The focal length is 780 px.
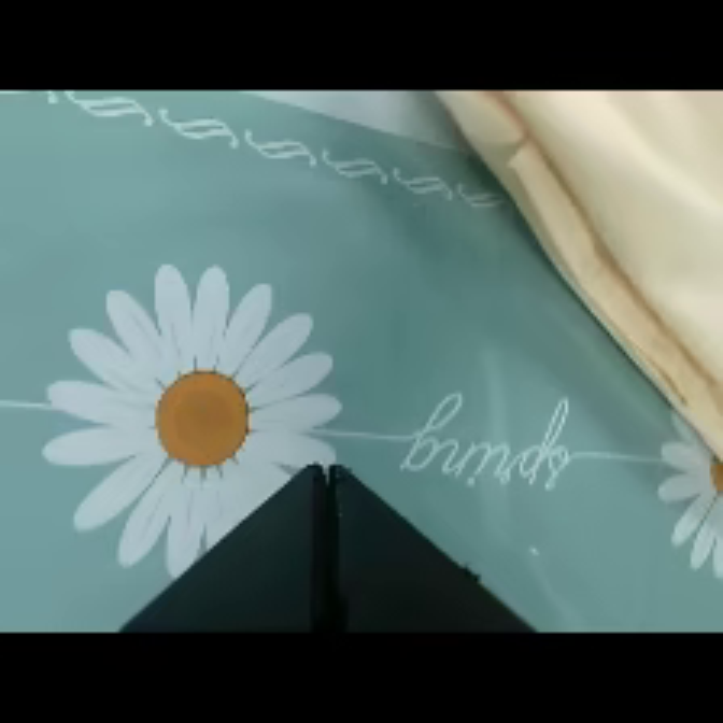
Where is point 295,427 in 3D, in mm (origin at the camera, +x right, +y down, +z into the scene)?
(-17, 22, 323)

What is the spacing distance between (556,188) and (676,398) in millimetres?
139

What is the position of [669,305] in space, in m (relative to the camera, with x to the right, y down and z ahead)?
(0.162, -0.034, 0.378)

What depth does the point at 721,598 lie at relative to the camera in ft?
1.42

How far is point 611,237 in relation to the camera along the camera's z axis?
1.194ft

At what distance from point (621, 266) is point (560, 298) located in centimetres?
3.2

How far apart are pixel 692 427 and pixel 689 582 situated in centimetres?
8.5

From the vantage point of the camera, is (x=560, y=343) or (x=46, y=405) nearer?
(x=46, y=405)

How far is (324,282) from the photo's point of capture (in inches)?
12.96

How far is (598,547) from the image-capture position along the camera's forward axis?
39.5 centimetres

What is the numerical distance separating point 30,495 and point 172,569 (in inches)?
2.40

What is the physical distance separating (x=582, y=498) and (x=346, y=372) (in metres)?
0.15

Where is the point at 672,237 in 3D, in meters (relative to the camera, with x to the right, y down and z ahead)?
(0.156, -0.064, 0.361)

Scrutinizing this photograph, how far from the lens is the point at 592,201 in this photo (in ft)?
1.16

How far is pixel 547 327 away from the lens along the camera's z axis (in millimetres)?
382

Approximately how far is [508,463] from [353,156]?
160mm

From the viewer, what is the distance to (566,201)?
1.183 feet

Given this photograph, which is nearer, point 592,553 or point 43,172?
point 43,172

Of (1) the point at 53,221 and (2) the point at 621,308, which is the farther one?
(2) the point at 621,308

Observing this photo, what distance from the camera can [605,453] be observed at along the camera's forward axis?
1.305ft

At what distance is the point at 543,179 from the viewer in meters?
0.35
